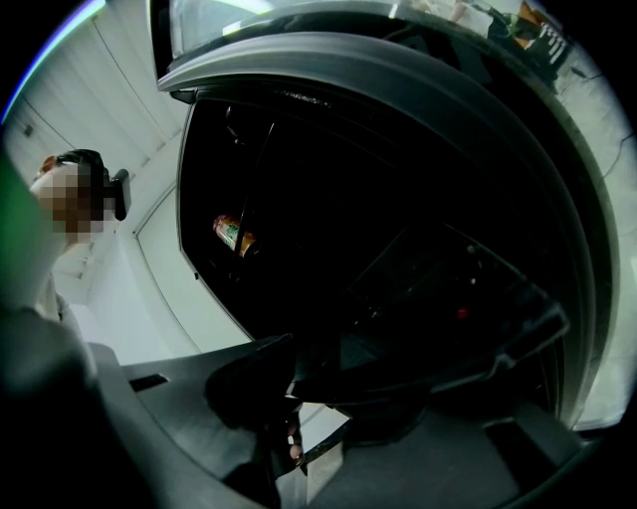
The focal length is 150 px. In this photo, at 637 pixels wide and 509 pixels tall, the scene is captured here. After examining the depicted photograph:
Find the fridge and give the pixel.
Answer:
(398, 73)

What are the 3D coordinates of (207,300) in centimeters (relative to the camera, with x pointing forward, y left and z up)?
(86.5, 76.0, -31.1)

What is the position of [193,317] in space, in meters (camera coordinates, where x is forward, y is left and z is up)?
(0.832, 0.883, -0.441)

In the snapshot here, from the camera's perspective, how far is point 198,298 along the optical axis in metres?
0.870

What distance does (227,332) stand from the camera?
805 mm

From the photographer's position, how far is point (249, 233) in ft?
0.968

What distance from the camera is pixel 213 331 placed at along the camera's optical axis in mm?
806

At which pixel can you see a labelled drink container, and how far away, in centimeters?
(230,234), 28.3 centimeters

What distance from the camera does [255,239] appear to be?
291 mm

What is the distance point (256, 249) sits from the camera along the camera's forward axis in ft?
1.004

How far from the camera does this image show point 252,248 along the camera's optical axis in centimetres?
29.5

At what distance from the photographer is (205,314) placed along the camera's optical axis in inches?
32.99
